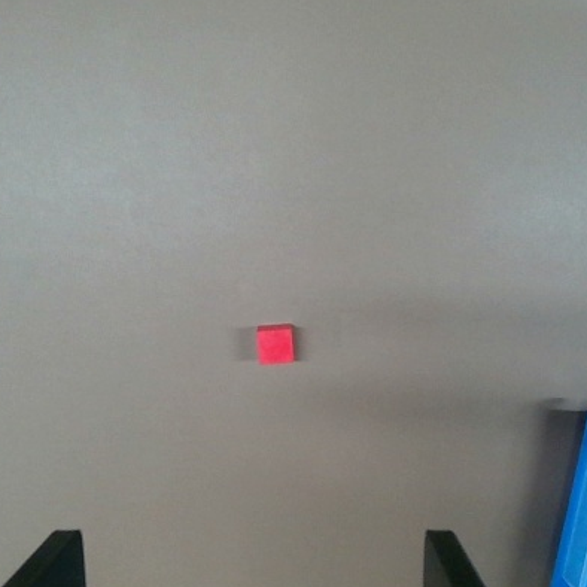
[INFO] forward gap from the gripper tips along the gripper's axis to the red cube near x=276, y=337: 42.0 cm
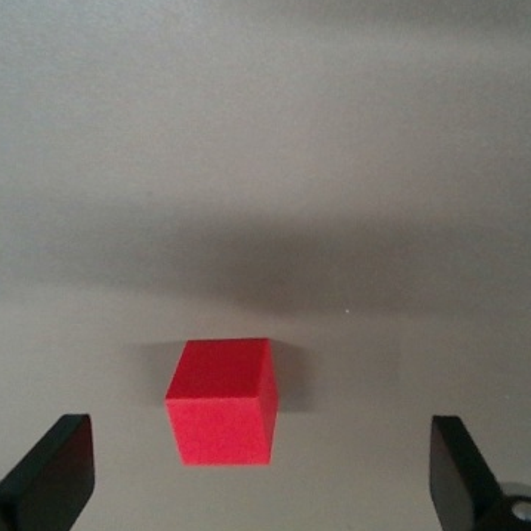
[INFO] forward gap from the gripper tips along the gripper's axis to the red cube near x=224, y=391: 3.9 cm
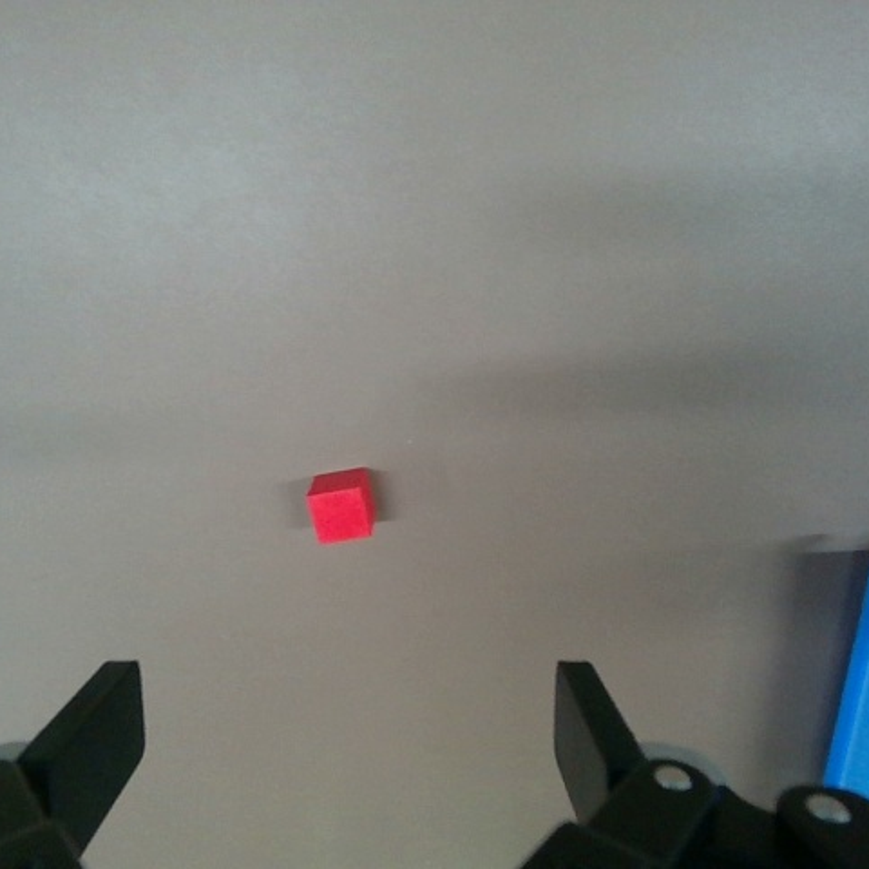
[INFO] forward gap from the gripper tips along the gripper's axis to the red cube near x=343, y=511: 27.6 cm
